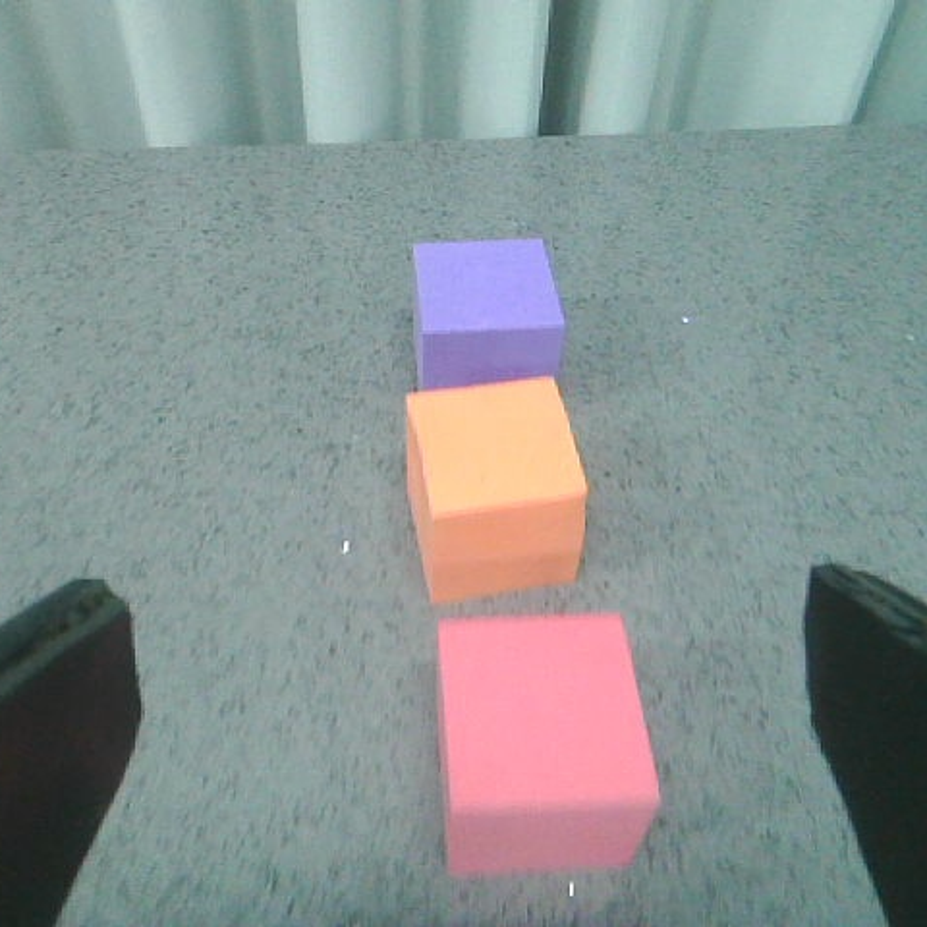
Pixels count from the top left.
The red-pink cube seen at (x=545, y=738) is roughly 6 centimeters across.
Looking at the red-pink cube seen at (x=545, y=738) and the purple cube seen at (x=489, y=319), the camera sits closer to the red-pink cube.
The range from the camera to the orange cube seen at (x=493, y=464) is 34 centimeters.
